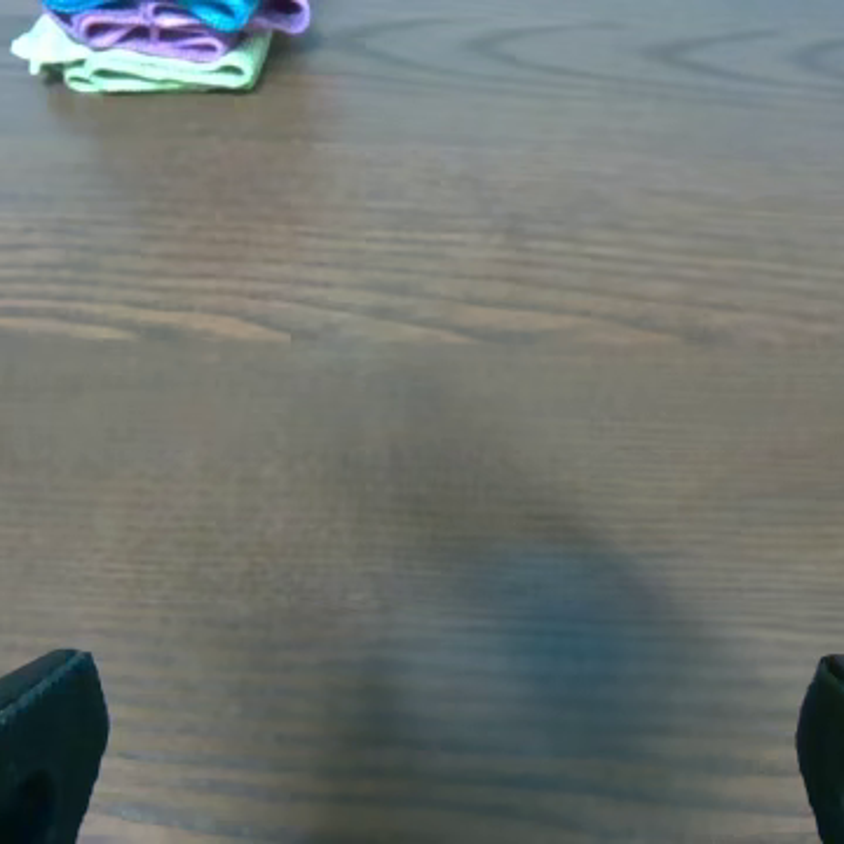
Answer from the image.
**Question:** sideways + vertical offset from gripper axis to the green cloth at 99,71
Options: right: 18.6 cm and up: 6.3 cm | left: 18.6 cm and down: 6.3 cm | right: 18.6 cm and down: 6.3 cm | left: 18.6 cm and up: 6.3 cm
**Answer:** left: 18.6 cm and up: 6.3 cm

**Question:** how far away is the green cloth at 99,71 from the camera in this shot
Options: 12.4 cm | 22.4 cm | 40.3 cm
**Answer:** 40.3 cm

